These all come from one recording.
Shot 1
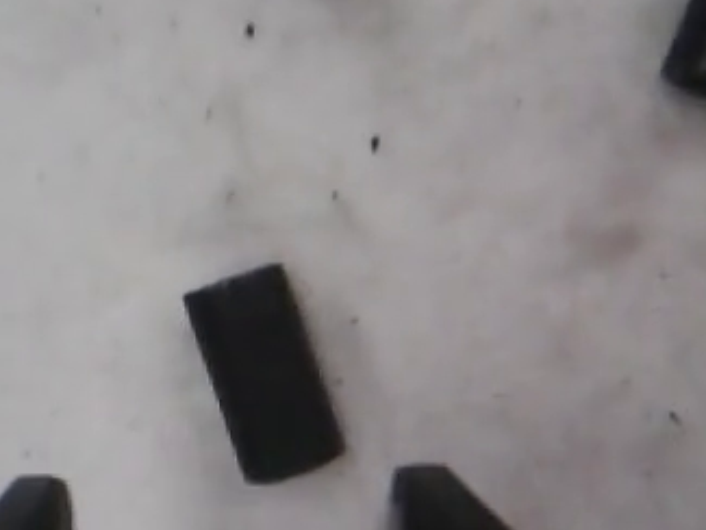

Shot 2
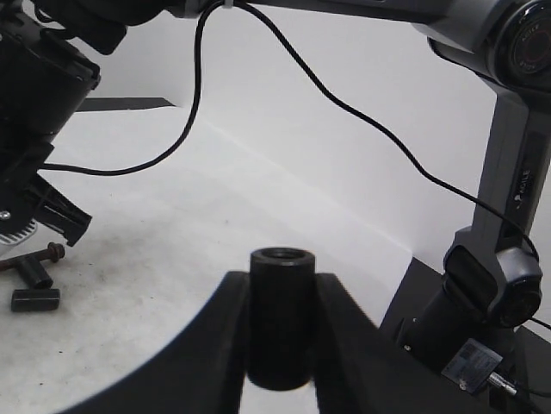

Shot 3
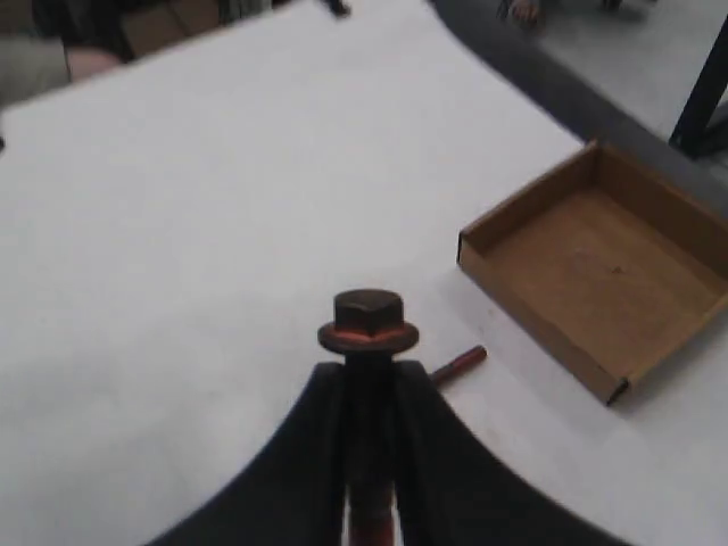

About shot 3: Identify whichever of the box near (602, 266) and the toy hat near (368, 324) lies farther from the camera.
box
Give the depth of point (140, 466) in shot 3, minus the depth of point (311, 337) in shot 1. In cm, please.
20.5
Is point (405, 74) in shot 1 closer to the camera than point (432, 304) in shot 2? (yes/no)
yes
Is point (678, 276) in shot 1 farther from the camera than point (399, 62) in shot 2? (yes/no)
no
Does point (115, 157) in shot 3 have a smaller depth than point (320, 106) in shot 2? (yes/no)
yes
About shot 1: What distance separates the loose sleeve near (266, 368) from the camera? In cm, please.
17.1
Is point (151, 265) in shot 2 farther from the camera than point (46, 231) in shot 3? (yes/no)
no
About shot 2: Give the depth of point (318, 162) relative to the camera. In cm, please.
81.7
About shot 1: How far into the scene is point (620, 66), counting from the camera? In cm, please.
18.5
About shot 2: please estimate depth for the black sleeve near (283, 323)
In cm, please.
10.5
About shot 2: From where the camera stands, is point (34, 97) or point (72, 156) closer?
point (34, 97)
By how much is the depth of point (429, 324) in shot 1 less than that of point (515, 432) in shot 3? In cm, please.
19.9
